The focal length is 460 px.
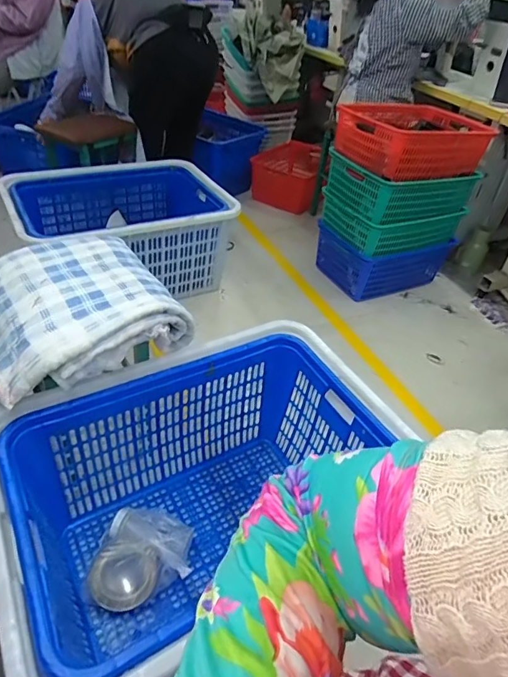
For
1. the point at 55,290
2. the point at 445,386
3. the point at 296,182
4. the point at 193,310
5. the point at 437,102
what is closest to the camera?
the point at 55,290

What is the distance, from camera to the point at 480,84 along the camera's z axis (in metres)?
2.314

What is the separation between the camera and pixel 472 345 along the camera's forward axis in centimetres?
192.4

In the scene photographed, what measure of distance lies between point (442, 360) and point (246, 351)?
1007 millimetres

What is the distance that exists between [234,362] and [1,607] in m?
0.671

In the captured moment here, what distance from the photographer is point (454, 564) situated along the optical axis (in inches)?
7.71

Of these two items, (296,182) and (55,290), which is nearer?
(55,290)

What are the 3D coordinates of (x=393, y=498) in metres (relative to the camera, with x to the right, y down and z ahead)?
(0.070, 0.080, 0.235)

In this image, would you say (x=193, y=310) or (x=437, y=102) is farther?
(x=437, y=102)

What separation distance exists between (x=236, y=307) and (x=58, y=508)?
1.138 m

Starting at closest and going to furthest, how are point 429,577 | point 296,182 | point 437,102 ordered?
point 429,577 → point 437,102 → point 296,182

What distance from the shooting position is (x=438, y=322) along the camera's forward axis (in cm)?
202.8

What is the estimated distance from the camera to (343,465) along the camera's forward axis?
11.38 inches

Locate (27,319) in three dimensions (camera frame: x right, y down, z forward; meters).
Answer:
(-0.477, -0.041, 0.958)

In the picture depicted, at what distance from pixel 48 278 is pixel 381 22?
1764 mm

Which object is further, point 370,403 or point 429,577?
point 370,403

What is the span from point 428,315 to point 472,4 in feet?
4.154

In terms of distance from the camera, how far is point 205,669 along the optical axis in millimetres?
226

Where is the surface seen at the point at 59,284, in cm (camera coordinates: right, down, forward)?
(-44.8, -12.5, 104.6)

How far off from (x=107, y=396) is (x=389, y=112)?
1.820m

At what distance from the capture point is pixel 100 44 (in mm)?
1962

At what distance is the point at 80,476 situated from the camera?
1.118m

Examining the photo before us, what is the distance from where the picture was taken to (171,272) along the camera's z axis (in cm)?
181.4
